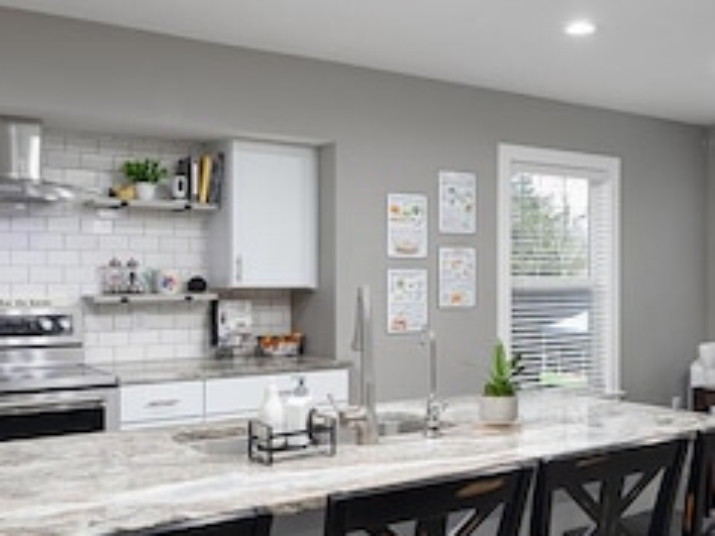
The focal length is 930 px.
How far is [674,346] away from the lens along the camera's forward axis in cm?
638

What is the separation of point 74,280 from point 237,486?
9.55ft

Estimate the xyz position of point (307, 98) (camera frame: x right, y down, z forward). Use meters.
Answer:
(-0.24, -0.87, 4.83)

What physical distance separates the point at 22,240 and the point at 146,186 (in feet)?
2.05

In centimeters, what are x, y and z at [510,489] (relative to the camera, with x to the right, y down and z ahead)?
(30, 43, 179)

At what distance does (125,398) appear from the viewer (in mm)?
4107

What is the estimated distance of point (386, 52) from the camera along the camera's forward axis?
4703mm

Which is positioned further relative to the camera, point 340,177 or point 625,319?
point 625,319

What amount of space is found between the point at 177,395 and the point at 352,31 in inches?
72.1

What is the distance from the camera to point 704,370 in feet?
18.9

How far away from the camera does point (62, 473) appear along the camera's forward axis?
6.99ft

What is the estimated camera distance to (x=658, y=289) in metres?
6.29

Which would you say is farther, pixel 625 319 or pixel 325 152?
pixel 625 319

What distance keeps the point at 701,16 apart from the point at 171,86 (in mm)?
2406

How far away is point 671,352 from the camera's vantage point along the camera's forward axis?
6.36 meters

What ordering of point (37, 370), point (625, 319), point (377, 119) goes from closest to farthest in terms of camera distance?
point (37, 370) → point (377, 119) → point (625, 319)

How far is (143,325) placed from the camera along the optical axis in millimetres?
4841

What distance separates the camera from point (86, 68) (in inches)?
166

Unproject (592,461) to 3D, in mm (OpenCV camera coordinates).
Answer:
(502, 411, 1924)

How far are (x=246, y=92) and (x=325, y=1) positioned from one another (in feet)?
3.08

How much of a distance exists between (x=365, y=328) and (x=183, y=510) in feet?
2.94

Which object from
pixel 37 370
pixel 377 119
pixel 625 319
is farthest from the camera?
pixel 625 319
